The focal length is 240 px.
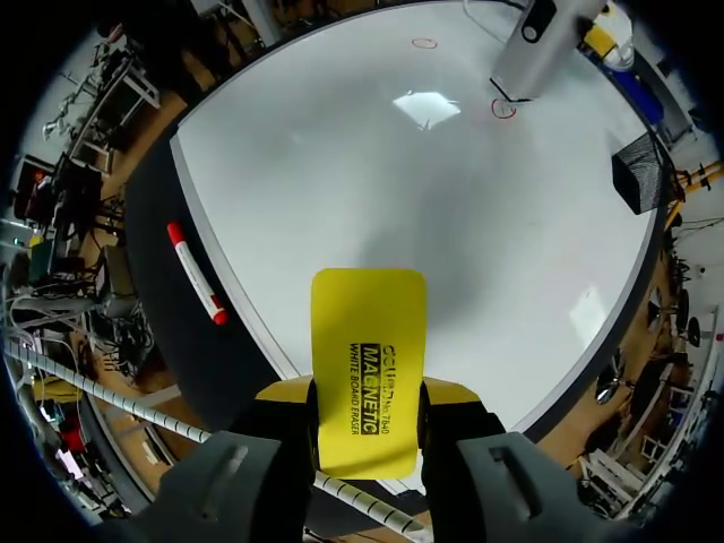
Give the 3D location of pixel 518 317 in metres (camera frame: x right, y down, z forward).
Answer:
(0.129, 0.035, 0.173)

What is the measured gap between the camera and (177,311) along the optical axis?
0.673ft

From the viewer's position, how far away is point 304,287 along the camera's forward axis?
0.622 feet

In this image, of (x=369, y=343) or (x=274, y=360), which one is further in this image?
(x=274, y=360)

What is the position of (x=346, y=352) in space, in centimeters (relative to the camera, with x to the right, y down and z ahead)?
(-0.8, 3.0, 9.0)

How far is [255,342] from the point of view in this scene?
0.192 metres

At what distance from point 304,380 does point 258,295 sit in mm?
124

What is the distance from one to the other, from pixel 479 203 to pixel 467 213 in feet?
0.051

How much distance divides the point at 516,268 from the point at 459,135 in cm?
13.6

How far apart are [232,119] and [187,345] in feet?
0.905

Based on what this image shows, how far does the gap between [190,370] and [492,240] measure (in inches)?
13.20

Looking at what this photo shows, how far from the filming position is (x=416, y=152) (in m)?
0.191

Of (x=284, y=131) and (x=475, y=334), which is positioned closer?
(x=475, y=334)

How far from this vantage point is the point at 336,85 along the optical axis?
0.205 meters

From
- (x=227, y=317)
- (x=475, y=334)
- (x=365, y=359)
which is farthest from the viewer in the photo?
(x=227, y=317)

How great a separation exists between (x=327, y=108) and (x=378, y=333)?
0.766 ft

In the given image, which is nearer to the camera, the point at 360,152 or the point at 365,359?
the point at 365,359

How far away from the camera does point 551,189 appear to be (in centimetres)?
17.8

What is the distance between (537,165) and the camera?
18.0 centimetres

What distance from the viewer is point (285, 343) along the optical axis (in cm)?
18.8

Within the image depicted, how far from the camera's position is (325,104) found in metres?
0.203

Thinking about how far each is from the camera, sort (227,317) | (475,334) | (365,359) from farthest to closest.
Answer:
(227,317) → (475,334) → (365,359)

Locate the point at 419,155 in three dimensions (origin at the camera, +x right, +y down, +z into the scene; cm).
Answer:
(4.6, -10.8, 19.0)
